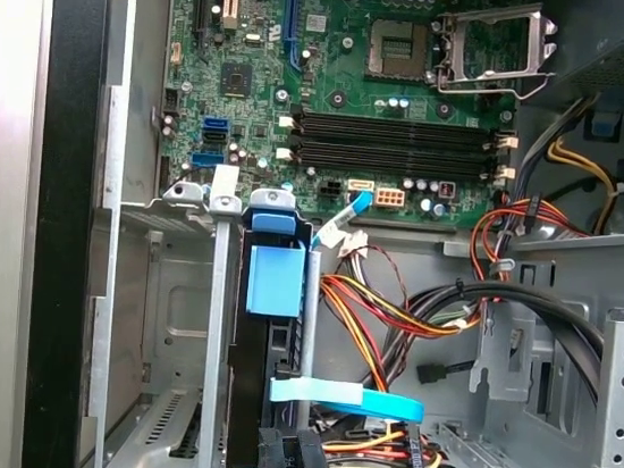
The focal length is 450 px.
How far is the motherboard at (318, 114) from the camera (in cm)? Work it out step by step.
Real size ≈ 24.2 cm
Opposite edges: (162, 114), (514, 114)
Size in pixels = 514 − 162 = 352 px
Distance from the camera = focal length × real size ÷ size in pixels = 450 × 24.2 ÷ 352 = 30.9 cm
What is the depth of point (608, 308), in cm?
21.6
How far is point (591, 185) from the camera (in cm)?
32.0
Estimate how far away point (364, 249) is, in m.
0.306
